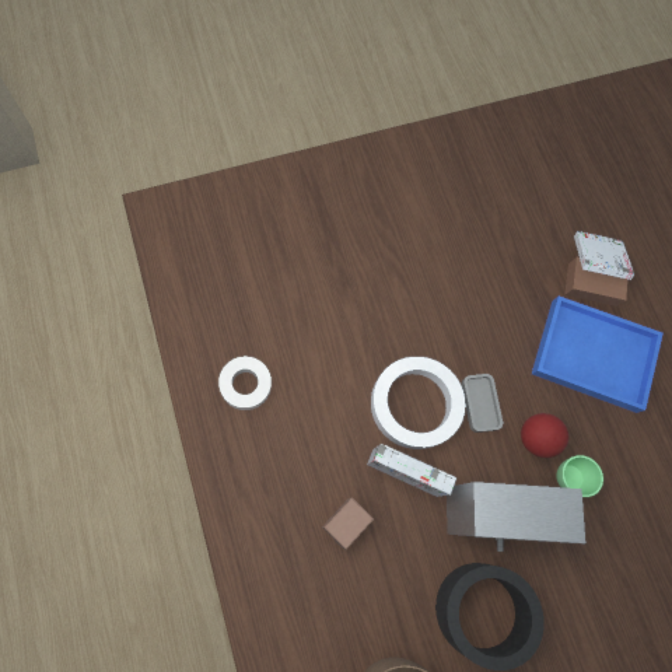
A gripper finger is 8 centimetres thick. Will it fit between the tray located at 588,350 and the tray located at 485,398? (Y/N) N.
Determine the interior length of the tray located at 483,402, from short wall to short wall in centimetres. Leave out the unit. 6
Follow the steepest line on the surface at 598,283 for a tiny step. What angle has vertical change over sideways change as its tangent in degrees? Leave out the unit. 0
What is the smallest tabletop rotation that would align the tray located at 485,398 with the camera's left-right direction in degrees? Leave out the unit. 82
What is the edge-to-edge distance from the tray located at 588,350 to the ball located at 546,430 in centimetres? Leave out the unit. 5
